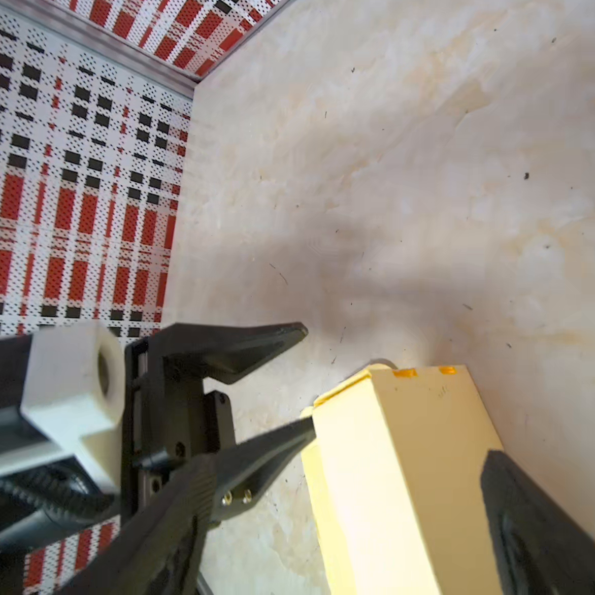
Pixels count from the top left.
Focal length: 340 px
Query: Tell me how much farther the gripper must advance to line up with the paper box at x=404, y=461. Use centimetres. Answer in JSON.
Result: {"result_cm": 3.1}
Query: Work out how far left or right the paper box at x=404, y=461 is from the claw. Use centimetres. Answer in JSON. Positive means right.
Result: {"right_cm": 2.6}
